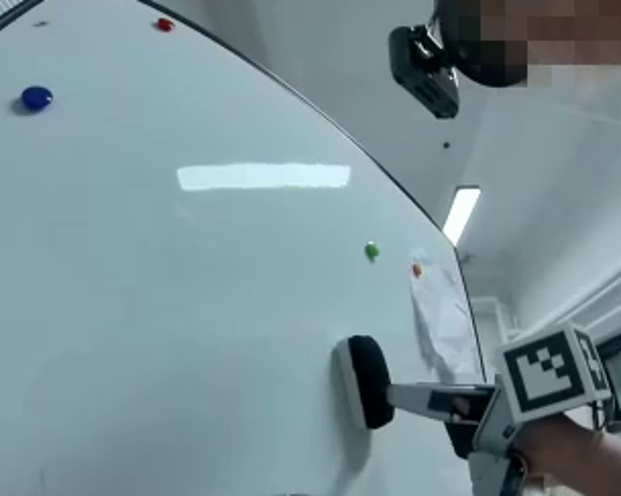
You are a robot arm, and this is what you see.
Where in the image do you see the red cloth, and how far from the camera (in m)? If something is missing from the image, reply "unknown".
unknown
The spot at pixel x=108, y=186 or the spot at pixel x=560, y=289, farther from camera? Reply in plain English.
Depth comparison of the spot at pixel x=108, y=186 and the spot at pixel x=560, y=289: the farther is the spot at pixel x=560, y=289.
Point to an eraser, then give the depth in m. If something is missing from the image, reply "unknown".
x=365, y=379, 0.331 m
